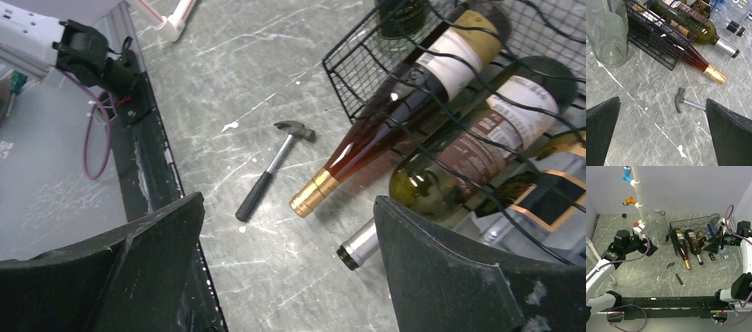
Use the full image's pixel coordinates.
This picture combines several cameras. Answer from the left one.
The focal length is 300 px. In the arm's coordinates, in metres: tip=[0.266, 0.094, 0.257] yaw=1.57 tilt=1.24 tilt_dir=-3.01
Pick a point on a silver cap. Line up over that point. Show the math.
Silver cap: pixel (362, 245)
Going straight down, the gripper lands at: (356, 240)
Gap right in the picture ≈ 0.007 m
Gap up in the picture ≈ -0.006 m
Picture right, in the arm's axes = (cos(yaw), sin(yaw)) = (cos(1.57), sin(1.57)) = (0.001, 1.000)
Picture up, in the arm's axes = (-sin(yaw), cos(yaw)) = (-1.000, 0.001)
Move = gap right · picture right + gap up · picture up = 0.007 · (0.001, 1.000) + (-0.006) · (-1.000, 0.001) = (0.006, 0.007) m
Target = tip + move = (0.266, 0.094) + (0.006, 0.007) = (0.272, 0.101) m
Length of the move = √(0.006² + 0.007²) = 0.009 m
Lined up to begin with (within 0.02 m)? 0.009 < 0.02, so yes
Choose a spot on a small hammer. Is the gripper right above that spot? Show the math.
Small hammer: pixel (273, 169)
Going straight down, the gripper lands at: (356, 240)
Gap right in the picture ≈ -0.126 m
Gap up in the picture ≈ 0.111 m
Picture right, in the arm's axes = (cos(yaw), sin(yaw)) = (cos(1.57), sin(1.57)) = (0.001, 1.000)
Picture up, in the arm's axes = (-sin(yaw), cos(yaw)) = (-1.000, 0.001)
Move = gap right · picture right + gap up · picture up = -0.126 · (0.001, 1.000) + 0.111 · (-1.000, 0.001) = (-0.111, -0.126) m
Target = tip + move = (0.266, 0.094) + (-0.111, -0.126) = (0.155, -0.032) m
Length of the move = √((-0.111)² + (-0.126)²) = 0.168 m
Lined up (within 0.02 m)? 0.168 ≥ 0.02, so no
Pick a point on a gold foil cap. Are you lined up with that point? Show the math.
Gold foil cap: pixel (315, 192)
Going straight down, the gripper lands at: (356, 240)
Gap right in the picture ≈ -0.049 m
Gap up in the picture ≈ 0.059 m
Picture right, in the arm's axes = (cos(yaw), sin(yaw)) = (cos(1.57), sin(1.57)) = (0.001, 1.000)
Picture up, in the arm's axes = (-sin(yaw), cos(yaw)) = (-1.000, 0.001)
Move = gap right · picture right + gap up · picture up = -0.049 · (0.001, 1.000) + 0.059 · (-1.000, 0.001) = (-0.059, -0.049) m
Target = tip + move = (0.266, 0.094) + (-0.059, -0.049) = (0.207, 0.045) m
Length of the move = √((-0.059)² + (-0.049)²) = 0.077 m
Lined up (within 0.02 m)? 0.077 ≥ 0.02, so no
